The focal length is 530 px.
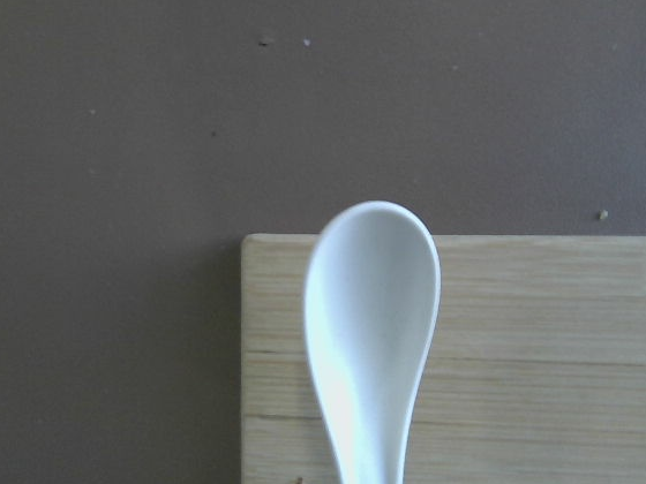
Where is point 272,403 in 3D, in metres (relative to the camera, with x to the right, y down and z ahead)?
(-0.018, 0.057, 0.187)

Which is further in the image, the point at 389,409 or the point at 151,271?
the point at 151,271

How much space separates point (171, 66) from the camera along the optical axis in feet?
0.674

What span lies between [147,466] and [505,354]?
0.473ft

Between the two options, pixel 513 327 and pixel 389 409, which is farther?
pixel 513 327

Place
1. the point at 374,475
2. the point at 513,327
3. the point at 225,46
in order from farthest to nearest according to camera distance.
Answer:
the point at 225,46, the point at 513,327, the point at 374,475

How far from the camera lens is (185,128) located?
20.6 centimetres

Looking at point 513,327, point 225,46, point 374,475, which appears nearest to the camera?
point 374,475

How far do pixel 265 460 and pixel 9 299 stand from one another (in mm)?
122

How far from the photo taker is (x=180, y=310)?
0.684ft

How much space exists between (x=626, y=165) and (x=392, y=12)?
0.101 m

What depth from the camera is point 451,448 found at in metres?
0.181

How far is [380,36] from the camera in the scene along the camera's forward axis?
19.7 cm

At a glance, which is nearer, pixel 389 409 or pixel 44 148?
pixel 389 409

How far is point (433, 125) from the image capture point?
7.74 inches

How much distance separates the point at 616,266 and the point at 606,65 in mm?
73

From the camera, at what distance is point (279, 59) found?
0.660 feet

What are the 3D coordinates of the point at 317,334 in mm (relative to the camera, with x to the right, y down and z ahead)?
(-1, 26, 150)

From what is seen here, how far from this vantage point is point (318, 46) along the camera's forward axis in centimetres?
20.0

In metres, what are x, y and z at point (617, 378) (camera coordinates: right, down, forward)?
(0.097, 0.045, 0.176)

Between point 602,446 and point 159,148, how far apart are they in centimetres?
19.0

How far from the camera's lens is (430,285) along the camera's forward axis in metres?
0.152

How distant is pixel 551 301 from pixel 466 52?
0.094m
